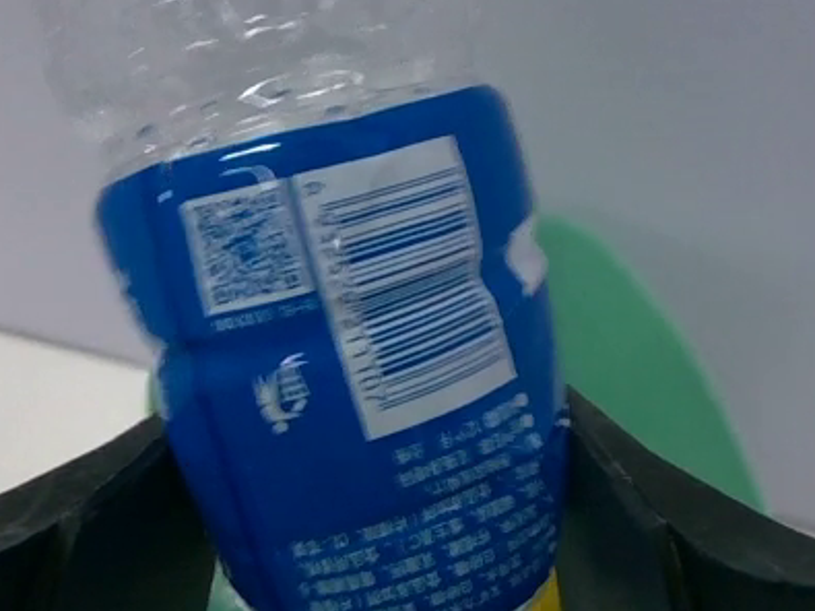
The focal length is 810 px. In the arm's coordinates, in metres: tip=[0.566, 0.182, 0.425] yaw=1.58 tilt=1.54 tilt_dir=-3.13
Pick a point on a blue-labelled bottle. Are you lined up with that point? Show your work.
Blue-labelled bottle: at (314, 209)
Spot straight below the gripper: (386, 399)
Offset right in the image ≈ -0.004 m
Offset up in the image ≈ -0.013 m (as if seen from straight overhead; perspective puts the point's pixel above the landing spot)
Image right, in the arm's axes = (cos(yaw), sin(yaw)) = (cos(1.58), sin(1.58)) = (-0.009, 1.000)
Image up, in the arm's axes = (-sin(yaw), cos(yaw)) = (-1.000, -0.009)
Move = offset right * image right + offset up * image up = -0.004 * (-0.009, 1.000) + (-0.013) * (-1.000, -0.009) = (0.013, -0.004) m
Goal = tip + move = (0.566, 0.182) + (0.013, -0.004) = (0.579, 0.178) m
Length of the move = sqrt(0.013^2 + (-0.004)^2) = 0.014 m
Lined up (within 0.02 m)? 0.014 < 0.02, so yes
